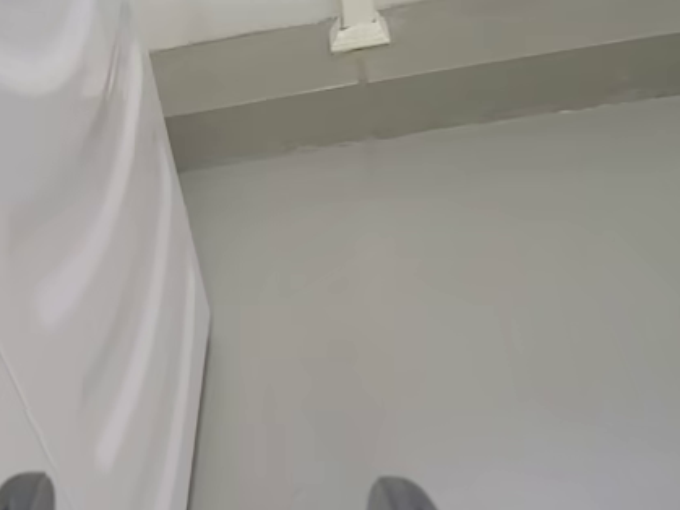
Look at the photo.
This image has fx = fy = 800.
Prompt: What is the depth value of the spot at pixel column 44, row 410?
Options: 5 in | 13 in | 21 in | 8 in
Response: 13 in

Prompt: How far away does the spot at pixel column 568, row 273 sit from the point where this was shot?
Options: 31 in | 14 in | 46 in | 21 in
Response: 31 in

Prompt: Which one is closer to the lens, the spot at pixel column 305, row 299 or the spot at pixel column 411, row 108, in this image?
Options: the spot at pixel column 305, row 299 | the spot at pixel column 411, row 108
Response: the spot at pixel column 305, row 299

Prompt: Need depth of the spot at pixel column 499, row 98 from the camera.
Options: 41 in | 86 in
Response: 41 in

